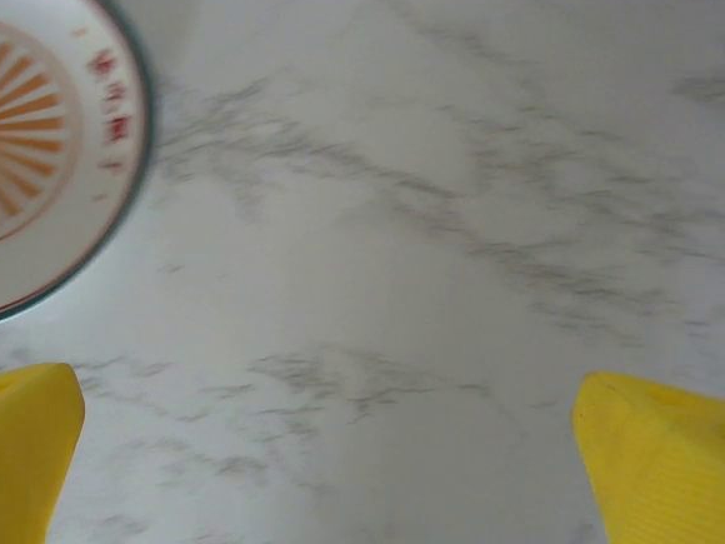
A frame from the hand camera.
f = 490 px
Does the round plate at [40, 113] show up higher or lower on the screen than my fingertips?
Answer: Higher.
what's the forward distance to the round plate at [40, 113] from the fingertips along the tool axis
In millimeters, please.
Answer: Approx. 182 mm.
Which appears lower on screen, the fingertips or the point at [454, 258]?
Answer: The fingertips.
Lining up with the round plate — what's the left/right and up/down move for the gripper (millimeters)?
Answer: 151 mm to the left and 7 mm up.
